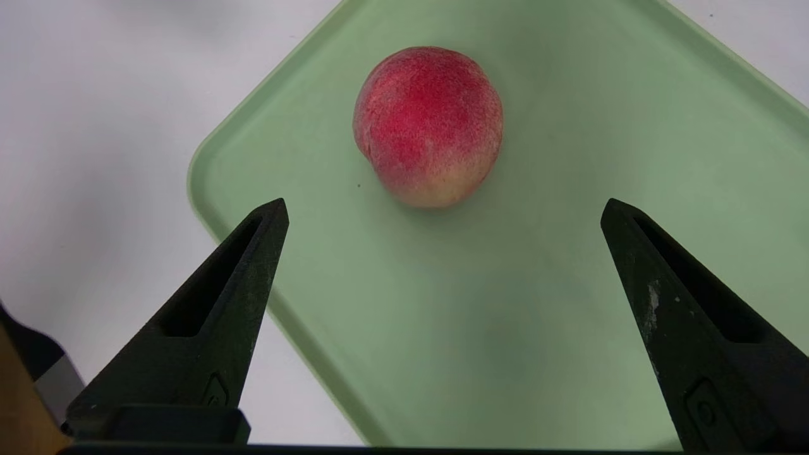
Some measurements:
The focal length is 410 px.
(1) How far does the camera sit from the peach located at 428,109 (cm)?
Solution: Looks like 16.7 cm.
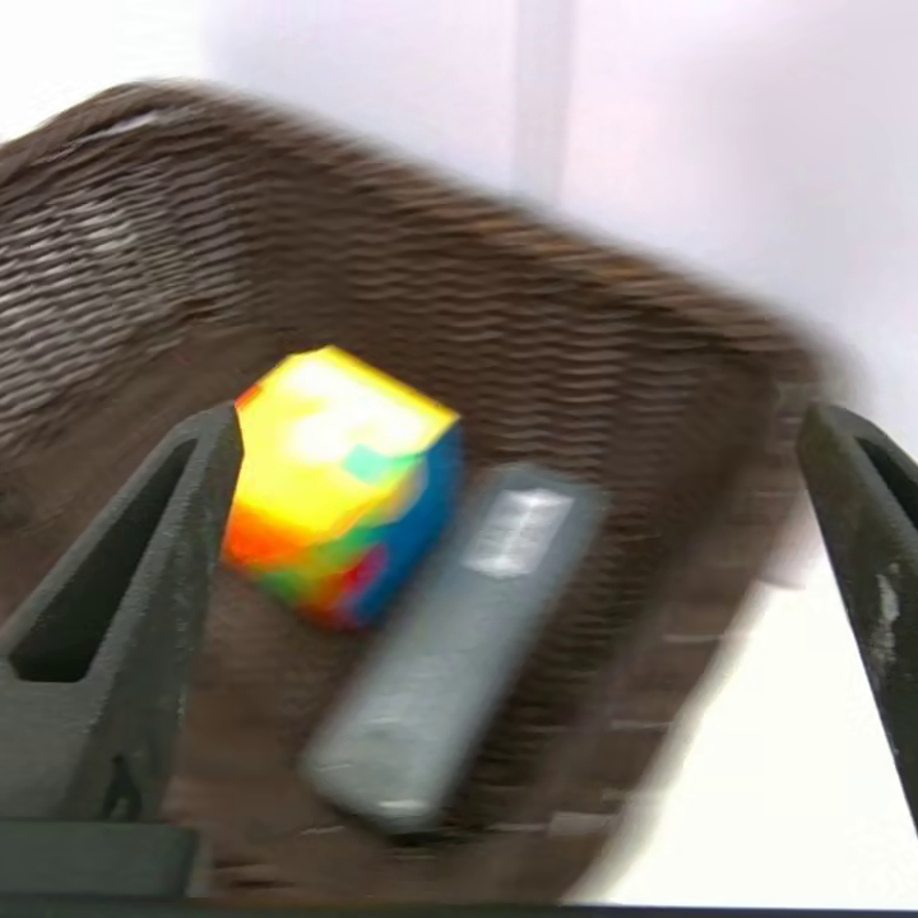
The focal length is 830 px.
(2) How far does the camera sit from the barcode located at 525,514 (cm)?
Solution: Looks like 28.4 cm.
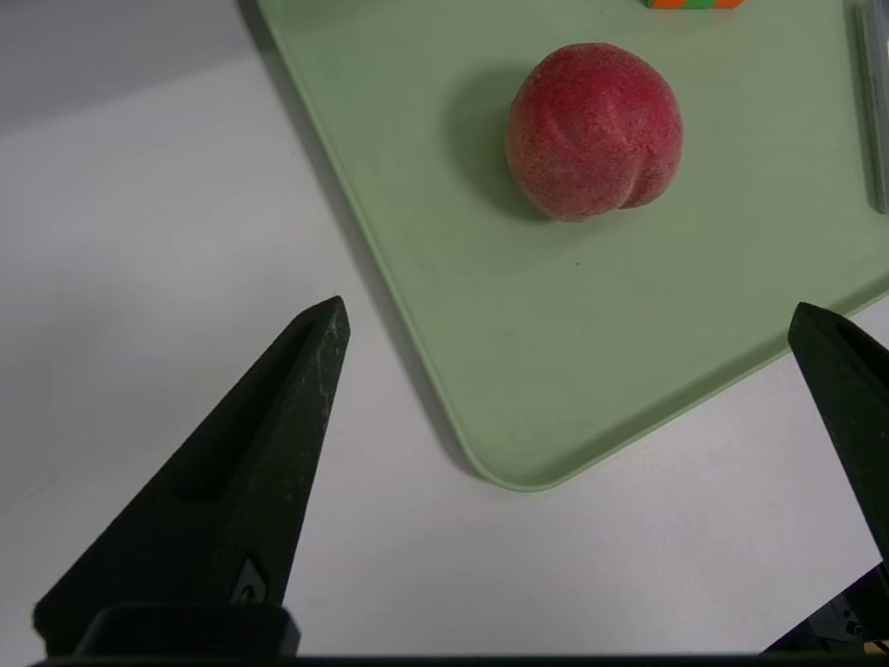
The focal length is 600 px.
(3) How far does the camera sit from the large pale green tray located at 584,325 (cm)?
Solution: Looks like 28.7 cm.
